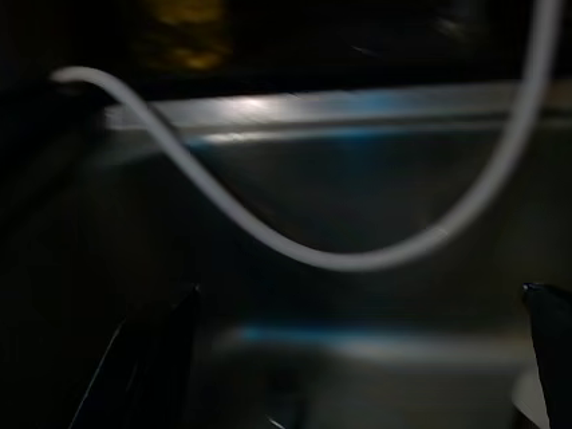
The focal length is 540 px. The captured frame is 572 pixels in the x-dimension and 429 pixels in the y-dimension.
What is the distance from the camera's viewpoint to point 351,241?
36.6cm

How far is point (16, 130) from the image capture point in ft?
1.134

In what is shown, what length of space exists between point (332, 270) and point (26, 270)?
0.626 ft

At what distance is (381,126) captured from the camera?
0.329m

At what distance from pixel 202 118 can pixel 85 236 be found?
106mm

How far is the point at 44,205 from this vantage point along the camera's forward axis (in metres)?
0.325

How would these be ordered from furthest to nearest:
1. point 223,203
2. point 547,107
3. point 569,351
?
point 223,203 → point 547,107 → point 569,351

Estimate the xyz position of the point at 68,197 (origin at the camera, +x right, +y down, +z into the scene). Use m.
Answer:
(-0.133, -0.010, 0.337)

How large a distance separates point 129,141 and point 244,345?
6.86 inches

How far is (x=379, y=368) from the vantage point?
39.0 cm

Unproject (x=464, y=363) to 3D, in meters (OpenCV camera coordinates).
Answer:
(0.127, 0.107, 0.377)

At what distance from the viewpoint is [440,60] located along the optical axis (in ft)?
1.077

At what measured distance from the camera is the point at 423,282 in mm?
366

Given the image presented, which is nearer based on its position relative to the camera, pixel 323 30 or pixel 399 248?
pixel 399 248

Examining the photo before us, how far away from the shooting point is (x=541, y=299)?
0.100 metres

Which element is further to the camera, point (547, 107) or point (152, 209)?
point (152, 209)

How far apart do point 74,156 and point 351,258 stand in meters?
0.191

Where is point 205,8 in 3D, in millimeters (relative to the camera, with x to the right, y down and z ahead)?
(-55, -140, 372)

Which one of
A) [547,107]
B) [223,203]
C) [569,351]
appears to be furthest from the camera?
[223,203]

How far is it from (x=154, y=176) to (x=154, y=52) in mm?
98

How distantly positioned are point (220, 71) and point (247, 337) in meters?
0.199

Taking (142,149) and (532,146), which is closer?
(532,146)

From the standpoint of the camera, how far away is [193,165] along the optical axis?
35.1 centimetres
